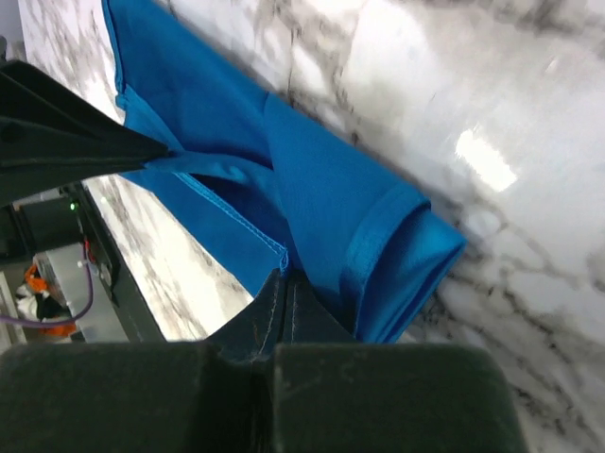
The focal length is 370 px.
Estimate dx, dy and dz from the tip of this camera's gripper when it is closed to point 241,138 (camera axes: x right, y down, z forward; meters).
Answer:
(-0.023, -0.061, 0.022)

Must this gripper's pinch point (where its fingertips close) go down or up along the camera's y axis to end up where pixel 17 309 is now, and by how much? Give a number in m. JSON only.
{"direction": "down", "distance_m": 0.387}

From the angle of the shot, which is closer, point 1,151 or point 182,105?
point 1,151

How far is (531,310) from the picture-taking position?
10.2cm

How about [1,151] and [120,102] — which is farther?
[120,102]

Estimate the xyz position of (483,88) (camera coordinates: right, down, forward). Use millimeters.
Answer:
(46, -37, 96)

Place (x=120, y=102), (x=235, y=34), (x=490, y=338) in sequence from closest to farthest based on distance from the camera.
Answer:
(x=490, y=338), (x=235, y=34), (x=120, y=102)

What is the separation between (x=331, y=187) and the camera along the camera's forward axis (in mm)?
123

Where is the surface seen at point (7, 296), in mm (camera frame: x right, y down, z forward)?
(-1518, 349, 1867)

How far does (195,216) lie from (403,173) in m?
0.131

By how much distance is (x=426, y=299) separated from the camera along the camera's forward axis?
116 mm

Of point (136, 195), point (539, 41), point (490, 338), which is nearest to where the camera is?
point (539, 41)

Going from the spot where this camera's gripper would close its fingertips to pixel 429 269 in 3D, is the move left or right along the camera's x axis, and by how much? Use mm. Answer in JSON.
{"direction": "right", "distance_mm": 43}

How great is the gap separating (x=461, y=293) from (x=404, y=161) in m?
0.046

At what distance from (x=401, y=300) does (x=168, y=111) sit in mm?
169

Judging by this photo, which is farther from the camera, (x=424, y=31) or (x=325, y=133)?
(x=325, y=133)

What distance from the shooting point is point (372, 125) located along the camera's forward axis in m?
0.124

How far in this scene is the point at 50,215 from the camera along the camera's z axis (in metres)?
0.436

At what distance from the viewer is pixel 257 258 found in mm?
177

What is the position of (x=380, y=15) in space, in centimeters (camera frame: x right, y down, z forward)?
(2.3, -6.4, 11.1)

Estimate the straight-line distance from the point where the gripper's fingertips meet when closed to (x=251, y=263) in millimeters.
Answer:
38

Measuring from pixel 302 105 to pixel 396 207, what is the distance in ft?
0.205

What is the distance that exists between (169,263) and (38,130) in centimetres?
16.7

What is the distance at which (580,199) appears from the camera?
0.285 ft

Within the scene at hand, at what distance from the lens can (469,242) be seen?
0.362ft

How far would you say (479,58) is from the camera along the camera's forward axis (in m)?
0.095
